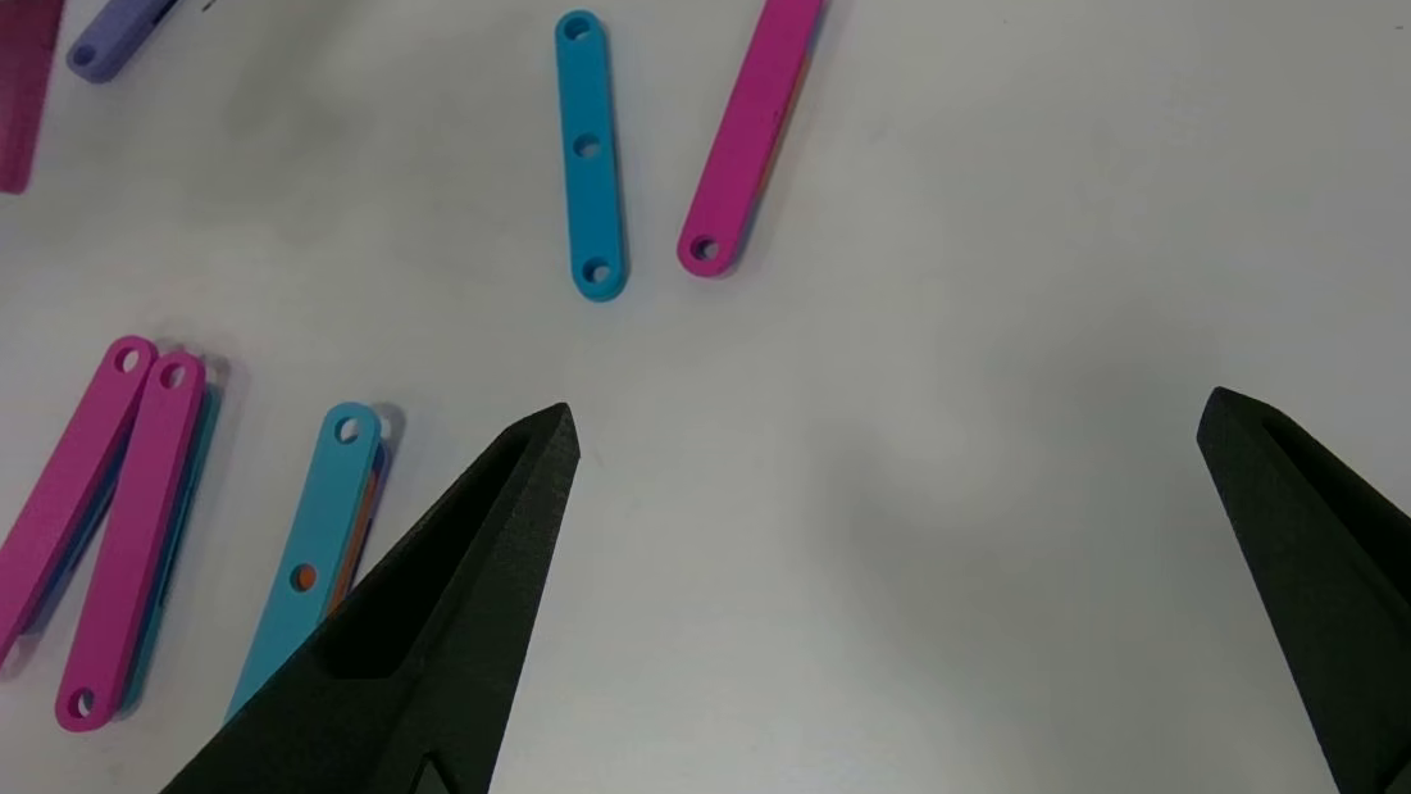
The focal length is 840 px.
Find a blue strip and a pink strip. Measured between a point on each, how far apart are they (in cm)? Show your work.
Blue strip: at (599, 268), depth ≈ 29.4 cm
Pink strip: at (172, 393), depth ≈ 29.0 cm
Offset across the image ≈ 15.6 cm
Depth offset = 29.4 - 29.0 = 0.4 cm
Distance = sqrt(offset across the image^2 + depth offset^2) = sqrt(15.6^2 + 0.4^2) = 15.6 cm
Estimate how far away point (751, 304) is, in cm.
28.6
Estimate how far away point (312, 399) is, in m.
0.298
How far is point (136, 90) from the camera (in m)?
0.341
